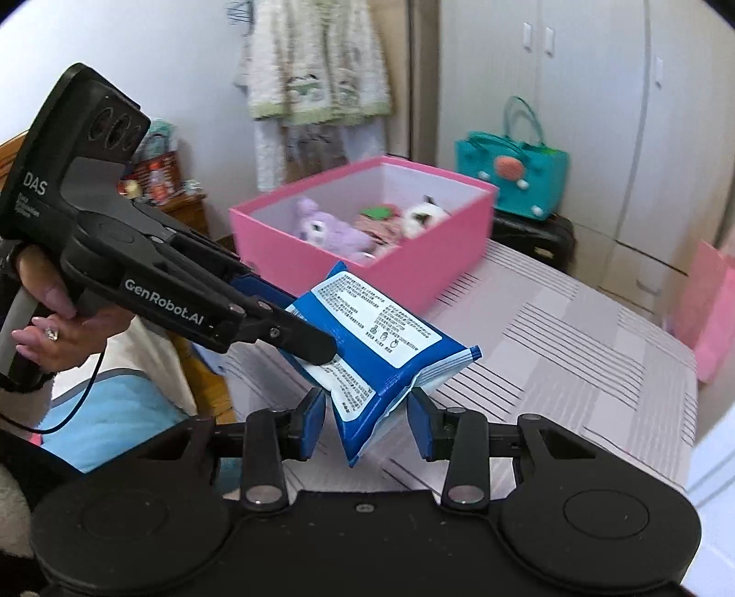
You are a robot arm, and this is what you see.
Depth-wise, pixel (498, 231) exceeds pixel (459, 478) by 87.0 centimetres.
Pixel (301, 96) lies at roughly 100.7 centimetres from the camera.
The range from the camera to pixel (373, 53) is 102.0 centimetres.
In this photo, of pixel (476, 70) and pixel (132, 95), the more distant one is pixel (132, 95).
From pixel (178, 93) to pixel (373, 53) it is 91.5 centimetres.
